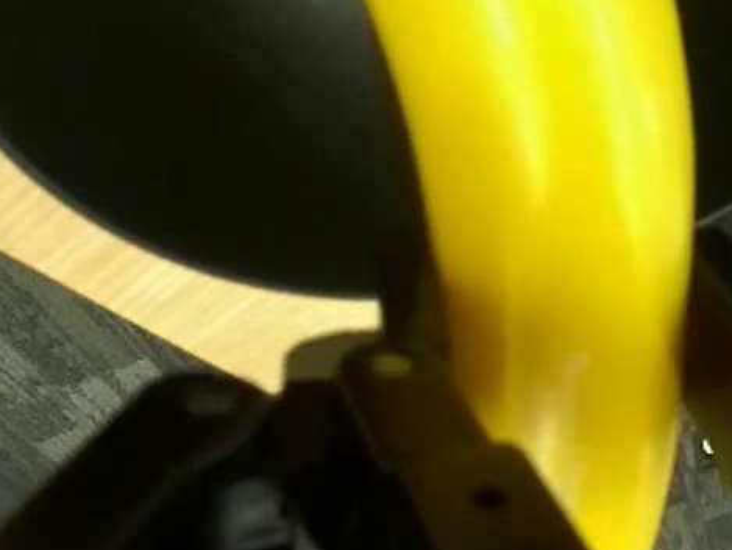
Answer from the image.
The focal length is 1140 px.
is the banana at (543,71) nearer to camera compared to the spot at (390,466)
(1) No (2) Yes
1
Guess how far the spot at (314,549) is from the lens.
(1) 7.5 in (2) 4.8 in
2
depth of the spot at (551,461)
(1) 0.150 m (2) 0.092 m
1
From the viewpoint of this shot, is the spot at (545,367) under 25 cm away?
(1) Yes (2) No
1
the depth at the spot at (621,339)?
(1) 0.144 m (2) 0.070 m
1
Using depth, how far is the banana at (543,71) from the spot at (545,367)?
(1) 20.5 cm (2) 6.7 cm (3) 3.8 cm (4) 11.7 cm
3
